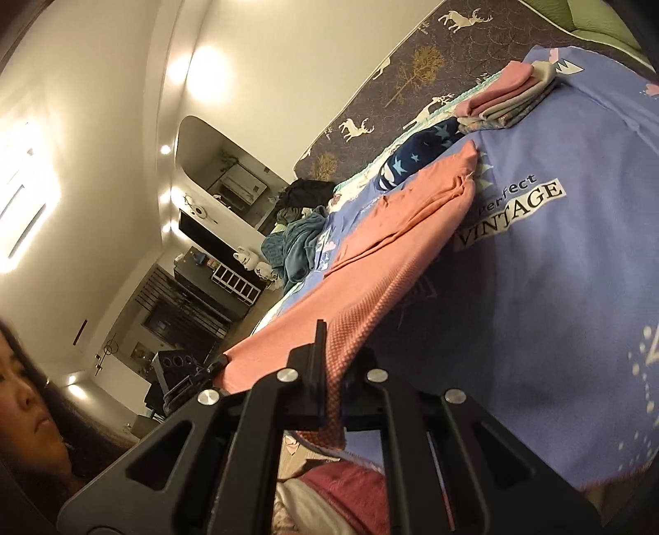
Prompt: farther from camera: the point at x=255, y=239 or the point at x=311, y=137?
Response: The point at x=255, y=239

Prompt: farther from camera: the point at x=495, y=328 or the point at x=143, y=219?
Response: The point at x=143, y=219

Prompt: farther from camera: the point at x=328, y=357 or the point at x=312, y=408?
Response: The point at x=328, y=357

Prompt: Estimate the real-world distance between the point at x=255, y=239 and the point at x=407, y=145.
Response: 304.0 centimetres

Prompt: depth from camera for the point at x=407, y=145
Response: 59.7 centimetres

